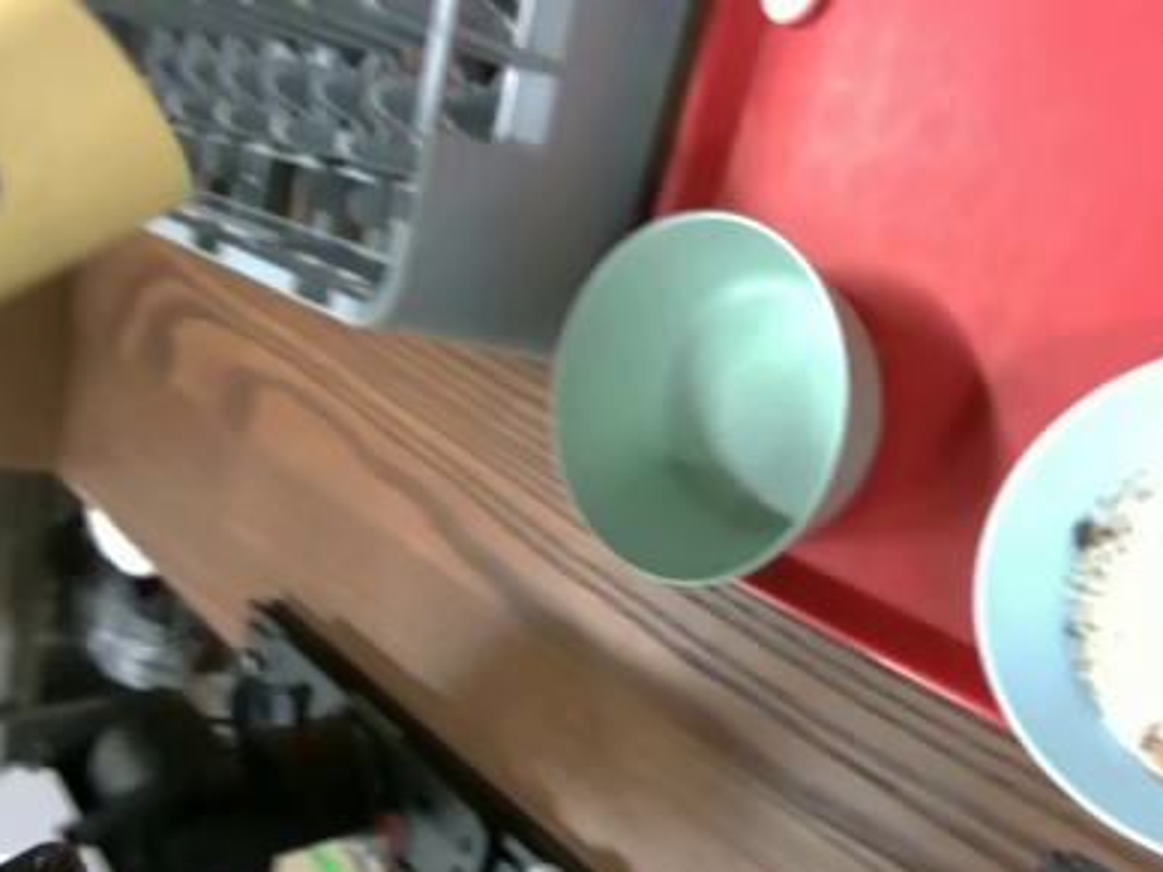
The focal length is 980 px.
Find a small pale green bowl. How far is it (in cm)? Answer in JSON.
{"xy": [717, 373], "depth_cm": 35.9}
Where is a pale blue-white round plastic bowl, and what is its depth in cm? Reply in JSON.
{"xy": [1161, 415], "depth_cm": 24.6}
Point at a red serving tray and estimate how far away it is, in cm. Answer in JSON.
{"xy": [1089, 184], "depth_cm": 27.0}
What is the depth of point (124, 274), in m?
0.76
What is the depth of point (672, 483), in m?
0.37
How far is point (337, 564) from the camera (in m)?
0.56
